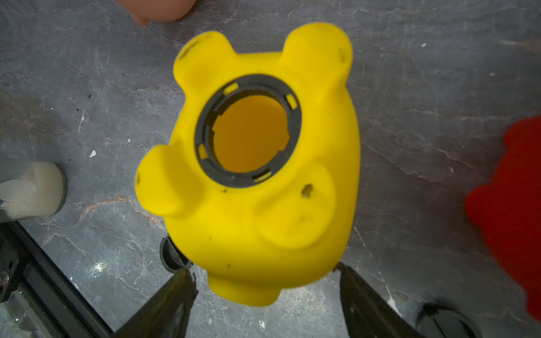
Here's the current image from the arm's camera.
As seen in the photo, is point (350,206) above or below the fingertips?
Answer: Above.
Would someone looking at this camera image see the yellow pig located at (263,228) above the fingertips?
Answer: Yes.
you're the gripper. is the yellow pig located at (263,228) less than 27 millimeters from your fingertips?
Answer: No.
